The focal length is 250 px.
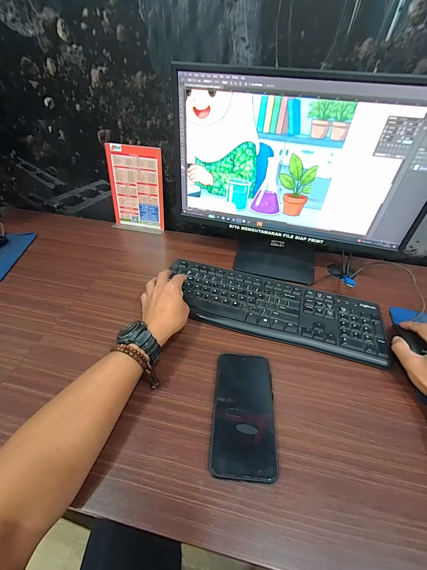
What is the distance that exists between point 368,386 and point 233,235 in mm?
493

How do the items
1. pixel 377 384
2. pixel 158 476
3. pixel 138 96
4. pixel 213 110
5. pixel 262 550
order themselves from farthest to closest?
1. pixel 138 96
2. pixel 213 110
3. pixel 377 384
4. pixel 158 476
5. pixel 262 550

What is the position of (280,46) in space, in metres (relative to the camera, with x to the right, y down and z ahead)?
(0.125, -0.442, 0.456)

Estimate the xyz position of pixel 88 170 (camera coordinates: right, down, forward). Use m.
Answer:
(-0.349, -0.321, 0.689)

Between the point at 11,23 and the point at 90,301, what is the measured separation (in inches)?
24.06

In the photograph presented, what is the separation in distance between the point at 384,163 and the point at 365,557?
541mm

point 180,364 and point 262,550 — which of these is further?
point 180,364

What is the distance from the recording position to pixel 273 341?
435 mm

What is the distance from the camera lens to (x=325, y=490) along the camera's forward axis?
0.281 m

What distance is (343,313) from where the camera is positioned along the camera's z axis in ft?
1.522

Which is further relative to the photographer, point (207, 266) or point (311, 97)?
point (207, 266)

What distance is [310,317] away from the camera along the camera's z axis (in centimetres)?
45.6

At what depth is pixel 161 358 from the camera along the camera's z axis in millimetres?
398

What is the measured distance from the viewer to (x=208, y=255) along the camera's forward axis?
641 mm

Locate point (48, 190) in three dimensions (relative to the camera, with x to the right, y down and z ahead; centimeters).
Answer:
(-50.5, -28.9, 75.4)

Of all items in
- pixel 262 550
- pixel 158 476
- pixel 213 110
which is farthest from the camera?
pixel 213 110

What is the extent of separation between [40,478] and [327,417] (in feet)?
1.112

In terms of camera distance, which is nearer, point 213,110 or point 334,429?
point 334,429

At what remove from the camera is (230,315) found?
0.457 meters

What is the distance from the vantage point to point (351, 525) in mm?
258

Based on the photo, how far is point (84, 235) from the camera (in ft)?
2.241

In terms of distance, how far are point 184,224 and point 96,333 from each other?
42.0 centimetres

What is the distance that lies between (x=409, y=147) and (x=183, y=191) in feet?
1.395
